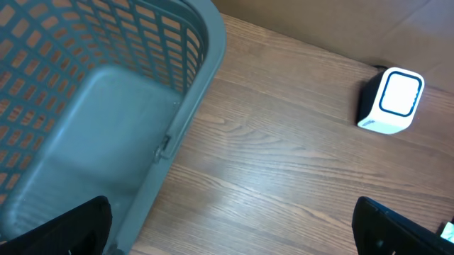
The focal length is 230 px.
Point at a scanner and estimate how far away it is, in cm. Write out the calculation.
Position in the image: (394, 100)
Edges: (378, 132), (399, 68)
Apparent size = sqrt((399 - 378)**2 + (132 - 68)**2) = 67 px
True size ~ 14.0 cm
Depth = focal length * true size / apparent size = 230 * 14.0 / 67 = 48.1 cm
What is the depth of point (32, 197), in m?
0.427
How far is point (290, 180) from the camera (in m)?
0.485
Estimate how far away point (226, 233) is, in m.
0.452
